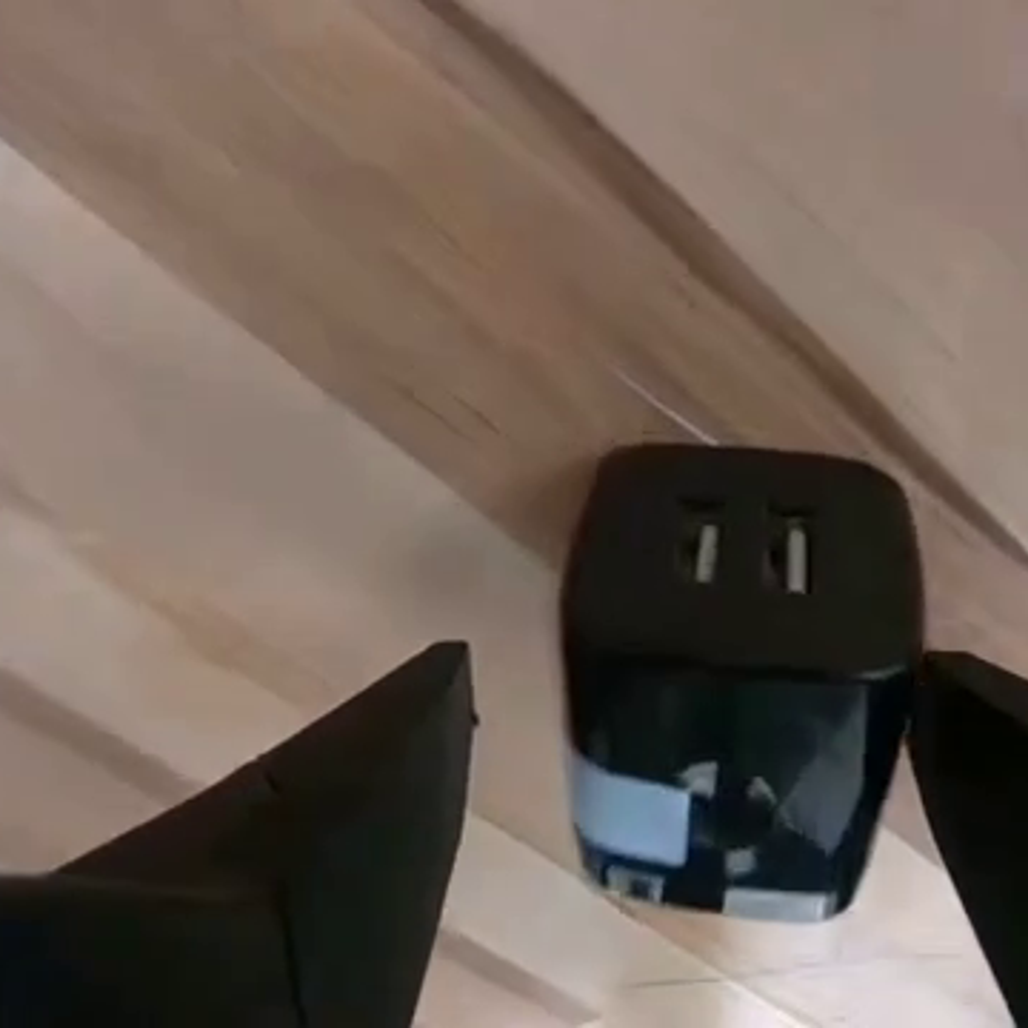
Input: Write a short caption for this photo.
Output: Black USB plug adapter on wood
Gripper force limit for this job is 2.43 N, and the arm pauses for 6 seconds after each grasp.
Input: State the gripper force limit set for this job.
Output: 2.43 N
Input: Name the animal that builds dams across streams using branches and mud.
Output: Beaver
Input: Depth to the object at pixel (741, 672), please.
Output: 8.5cm
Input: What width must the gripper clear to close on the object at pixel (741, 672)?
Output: 3.2cm
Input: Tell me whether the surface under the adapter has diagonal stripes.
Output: Yes, it does
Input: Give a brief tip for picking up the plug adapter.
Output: Grip its sides gently
